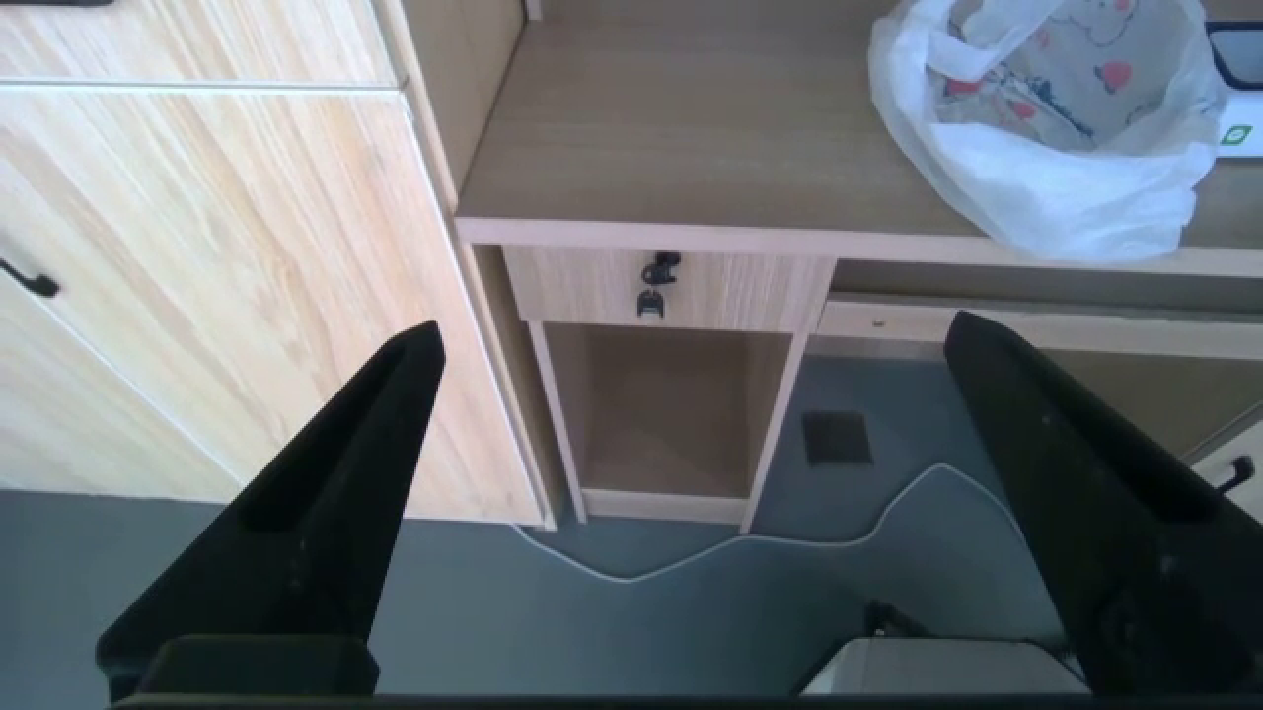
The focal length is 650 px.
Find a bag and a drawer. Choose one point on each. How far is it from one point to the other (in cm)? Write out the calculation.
Bag: pixel (1050, 99), depth ≈ 61.3 cm
Drawer: pixel (739, 292), depth ≈ 60.3 cm
Offset across the image ≈ 35.7 cm
Depth offset = 61.3 − 60.3 = 1.0 cm
Total distance = √(offset across the image² + depth offset²) = √(35.7² + 1.0²) = 35.7 cm
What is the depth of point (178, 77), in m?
0.446
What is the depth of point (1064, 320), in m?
0.601
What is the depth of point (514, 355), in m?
0.731
